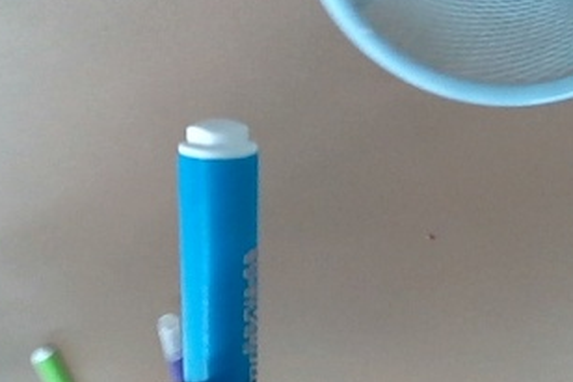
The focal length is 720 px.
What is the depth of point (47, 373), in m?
0.67
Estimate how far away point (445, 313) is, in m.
0.38
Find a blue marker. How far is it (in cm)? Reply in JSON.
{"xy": [218, 299], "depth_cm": 13.1}
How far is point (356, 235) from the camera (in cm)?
37.1
